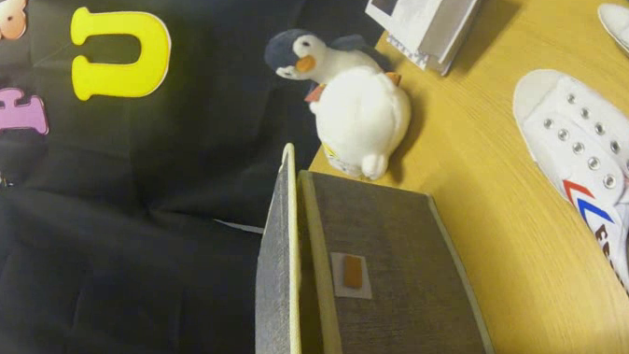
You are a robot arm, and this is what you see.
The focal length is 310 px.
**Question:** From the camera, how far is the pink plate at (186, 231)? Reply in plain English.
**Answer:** There isn't a pink plate in this view.

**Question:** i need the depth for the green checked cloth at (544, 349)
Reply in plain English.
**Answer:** I can't spot any green checked cloth.

**Question:** Which of the stuffed penguin at (348, 102) and the spot at pixel (477, 87) is the camera farther from? Reply in plain English.
**Answer:** Of the two, the stuffed penguin at (348, 102) and the spot at pixel (477, 87), the farther is the stuffed penguin at (348, 102).

**Question:** Estimate depth: the grey fabric storage box at (404, 298). Reply in plain English.
**Answer:** Relative to the camera, the grey fabric storage box at (404, 298) sits at a depth of 21.5 centimetres.

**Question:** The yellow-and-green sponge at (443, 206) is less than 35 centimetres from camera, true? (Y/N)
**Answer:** I can't see the yellow-and-green sponge here.

